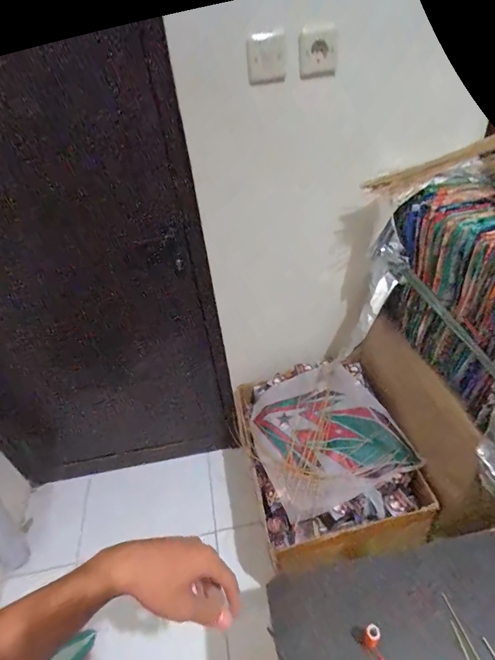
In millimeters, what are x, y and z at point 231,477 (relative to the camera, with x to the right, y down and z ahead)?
(-65, 600, 1551)

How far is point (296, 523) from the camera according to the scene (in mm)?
985

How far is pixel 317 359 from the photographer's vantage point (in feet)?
4.547

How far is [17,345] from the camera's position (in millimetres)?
1306

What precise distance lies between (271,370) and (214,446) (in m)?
0.521

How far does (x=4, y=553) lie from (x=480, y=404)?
1.764 meters

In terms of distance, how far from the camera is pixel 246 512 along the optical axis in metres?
1.421

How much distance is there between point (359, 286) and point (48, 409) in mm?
1260

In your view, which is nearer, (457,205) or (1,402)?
(457,205)

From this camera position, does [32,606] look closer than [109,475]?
Yes

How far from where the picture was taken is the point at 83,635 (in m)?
1.189

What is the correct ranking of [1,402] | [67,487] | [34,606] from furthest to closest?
[67,487], [1,402], [34,606]

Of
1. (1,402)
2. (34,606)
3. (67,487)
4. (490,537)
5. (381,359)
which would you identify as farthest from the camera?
(67,487)

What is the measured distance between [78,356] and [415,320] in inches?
43.34

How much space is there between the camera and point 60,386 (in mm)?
1441

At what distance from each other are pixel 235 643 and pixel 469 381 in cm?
107.8

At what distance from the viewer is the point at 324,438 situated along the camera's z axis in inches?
42.87

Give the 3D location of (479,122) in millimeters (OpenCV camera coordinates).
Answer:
(587, -525, 965)

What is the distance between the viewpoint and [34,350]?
131.3 centimetres

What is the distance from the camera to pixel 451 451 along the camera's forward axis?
1.036m

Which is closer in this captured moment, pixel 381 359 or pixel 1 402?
pixel 381 359

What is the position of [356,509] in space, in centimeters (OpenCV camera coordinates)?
(28.8, 47.7, 101.3)

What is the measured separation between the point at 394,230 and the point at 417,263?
4.19 inches
